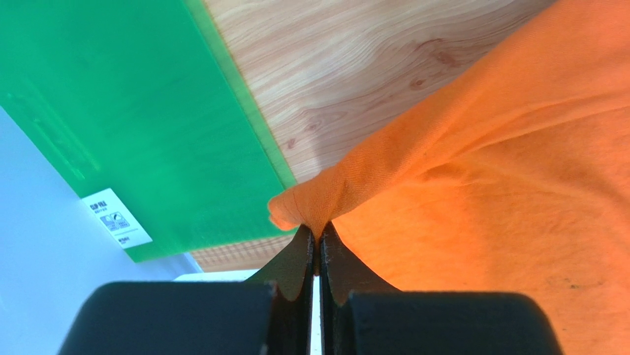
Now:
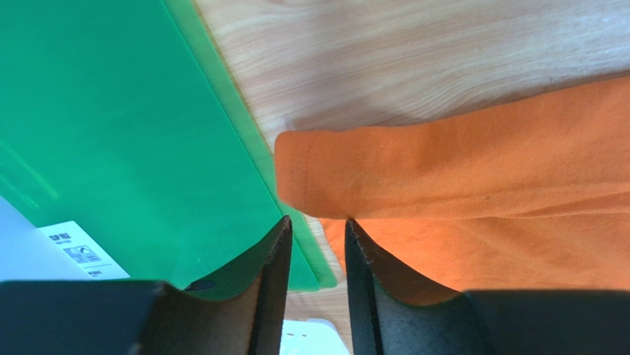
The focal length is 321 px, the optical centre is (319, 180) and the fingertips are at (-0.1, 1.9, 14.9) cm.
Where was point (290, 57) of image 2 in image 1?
[266, 31]
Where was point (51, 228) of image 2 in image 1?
[92, 197]
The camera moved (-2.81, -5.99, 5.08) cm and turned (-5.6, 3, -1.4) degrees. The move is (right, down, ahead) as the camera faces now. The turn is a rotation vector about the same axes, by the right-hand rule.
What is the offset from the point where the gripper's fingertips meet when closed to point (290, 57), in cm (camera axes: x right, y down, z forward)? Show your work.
In image 1: (266, 31)
Lens distortion: small
Corrected for the turn = (266, 31) rotated by (5.6, -3, 1.4) degrees = (250, -12)
Parallax in y = -12 - 57 = -69 px
Pixels from centre = -12 - 180 = -192 px
Depth = (focal length × move down - pixels from centre × move ahead) / parallax = (321 × (-5.99) - (-192) × 5.08) / (-69) = (-1922.79 - (-975.36)) / (-69) = -947.43 / (-69) = 13.7 cm
Right of the camera = (x - centre x) × depth / focal length = (290 - 319) × 13.7 / 321 = -1.2 cm
Down from the camera = (y - centre y) × depth / focal length = (57 - 180) × 13.7 / 321 = -5.2 cm
From the fingertips = (right, down, depth) - fingertips = (-1.2, -5.2, 13.7) - (-0.1, 1.9, 14.9) = (-1.1, -7.1, -1.2) cm
Would the fingertips close on that exact spot? no
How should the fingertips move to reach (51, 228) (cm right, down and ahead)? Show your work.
In image 1: (92, 197)
Lens distortion: small
Corrected for the turn = (92, 197) rotated by (5.6, -3, 1.4) degrees = (66, 160)
Parallax in y = 160 - 228 = -68 px
Pixels from centre = 160 - 180 = -20 px
Depth = (focal length × move down - pixels from centre × move ahead) / parallax = (321 × (-5.99) - (-20) × 5.08) / (-68) = (-1922.79 - (-101.6)) / (-68) = -1821.19 / (-68) = 26.8 cm
Right of the camera ≈ -22.7 cm
Down from the camera ≈ 4.0 cm
From the fingertips = (right, down, depth) - fingertips = (-22.7, 4.0, 26.8) - (-0.1, 1.9, 14.9) = (-22.6, 2.1, 11.9) cm
Would the fingertips close on that exact spot? no
